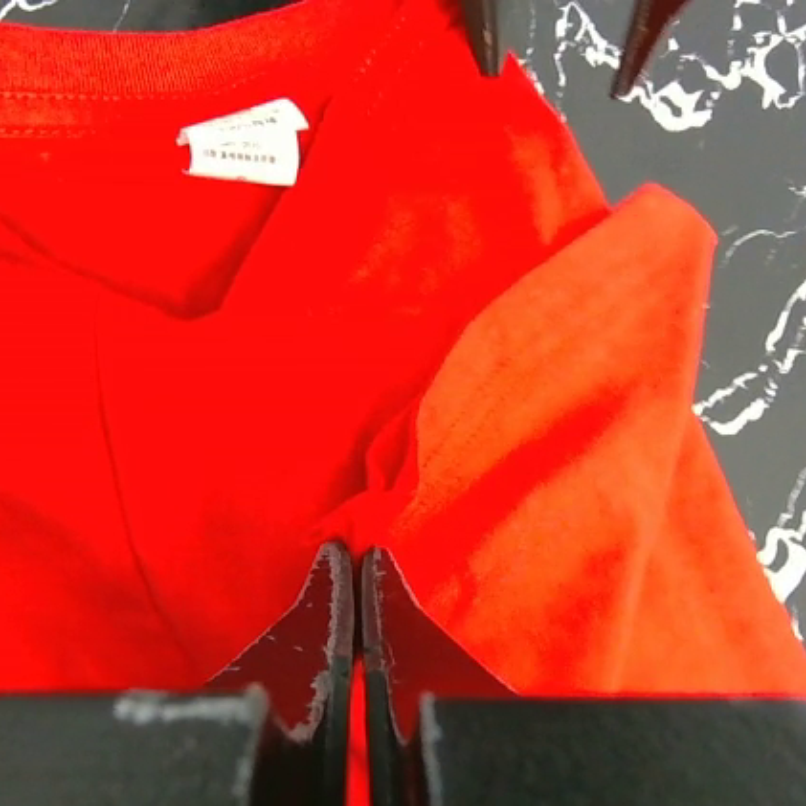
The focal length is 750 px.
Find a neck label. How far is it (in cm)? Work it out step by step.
Position in the image: (244, 140)
Edges: (182, 130), (299, 145)
Size in the image = √((299 - 182)² + (145 - 130)²) = 118 px
Actual size ≈ 2.6 cm
Distance = focal length × actual size / size in the image = 750 × 2.6 / 118 = 16.5 cm
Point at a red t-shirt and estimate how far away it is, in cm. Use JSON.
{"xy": [33, 383], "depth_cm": 14.0}
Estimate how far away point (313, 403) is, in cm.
16.4
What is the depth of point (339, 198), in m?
0.174
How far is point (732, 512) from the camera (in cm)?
22.1
